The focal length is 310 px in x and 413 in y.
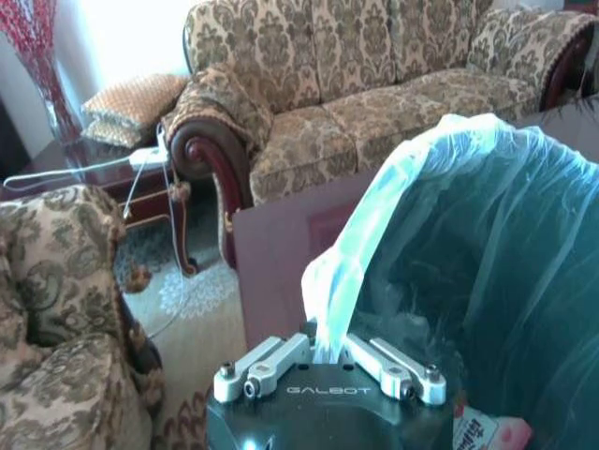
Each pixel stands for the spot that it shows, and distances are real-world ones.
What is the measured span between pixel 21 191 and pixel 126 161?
474 mm

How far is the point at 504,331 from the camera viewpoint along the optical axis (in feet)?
0.926

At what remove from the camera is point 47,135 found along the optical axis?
1973mm

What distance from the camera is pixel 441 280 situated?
29.0 cm

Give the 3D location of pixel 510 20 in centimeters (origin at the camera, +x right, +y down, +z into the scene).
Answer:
(127.9, -95.9, 186.5)

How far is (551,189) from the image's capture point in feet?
0.768

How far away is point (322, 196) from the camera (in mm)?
1054

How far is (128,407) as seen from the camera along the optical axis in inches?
33.49

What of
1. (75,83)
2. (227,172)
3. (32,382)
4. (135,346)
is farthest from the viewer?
(75,83)

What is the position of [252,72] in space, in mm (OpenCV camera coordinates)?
(-307, -688, 1803)

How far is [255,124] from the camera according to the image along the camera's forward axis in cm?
150.5

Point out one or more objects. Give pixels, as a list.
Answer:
- white bag liner [411, 216]

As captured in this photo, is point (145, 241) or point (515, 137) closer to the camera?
point (515, 137)

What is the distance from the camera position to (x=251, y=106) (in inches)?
59.50

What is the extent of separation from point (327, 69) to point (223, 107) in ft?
2.516

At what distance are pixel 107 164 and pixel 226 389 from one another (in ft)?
5.578

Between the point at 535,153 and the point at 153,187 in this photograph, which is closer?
the point at 535,153

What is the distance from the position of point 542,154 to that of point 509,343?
0.437 feet
